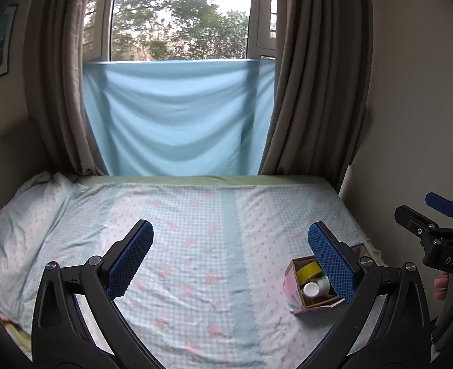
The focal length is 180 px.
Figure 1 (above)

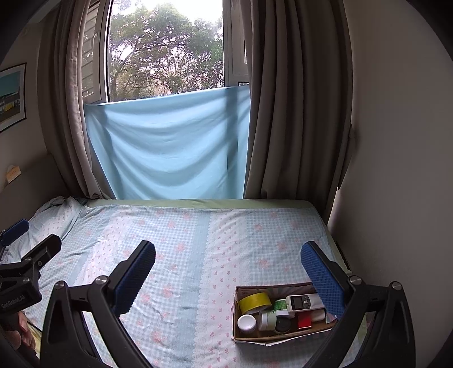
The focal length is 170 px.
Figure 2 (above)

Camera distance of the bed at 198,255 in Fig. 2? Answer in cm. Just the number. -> 69
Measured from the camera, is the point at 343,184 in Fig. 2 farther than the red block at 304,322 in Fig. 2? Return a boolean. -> true
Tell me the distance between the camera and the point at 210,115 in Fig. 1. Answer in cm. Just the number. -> 103
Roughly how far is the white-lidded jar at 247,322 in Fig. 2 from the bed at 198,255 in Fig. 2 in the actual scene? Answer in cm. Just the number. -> 38
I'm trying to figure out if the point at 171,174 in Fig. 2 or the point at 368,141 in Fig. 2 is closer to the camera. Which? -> point at 368,141 in Fig. 2
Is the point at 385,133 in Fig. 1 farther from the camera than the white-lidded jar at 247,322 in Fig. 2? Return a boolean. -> true
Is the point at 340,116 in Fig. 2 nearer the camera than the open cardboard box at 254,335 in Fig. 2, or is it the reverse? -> open cardboard box at 254,335 in Fig. 2
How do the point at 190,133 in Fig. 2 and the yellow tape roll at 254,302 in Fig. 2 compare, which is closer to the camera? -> yellow tape roll at 254,302 in Fig. 2
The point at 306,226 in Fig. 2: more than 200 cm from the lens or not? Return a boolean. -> false
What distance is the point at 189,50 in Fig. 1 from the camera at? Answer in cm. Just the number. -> 82
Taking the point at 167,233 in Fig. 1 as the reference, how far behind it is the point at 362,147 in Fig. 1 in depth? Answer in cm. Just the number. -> 16
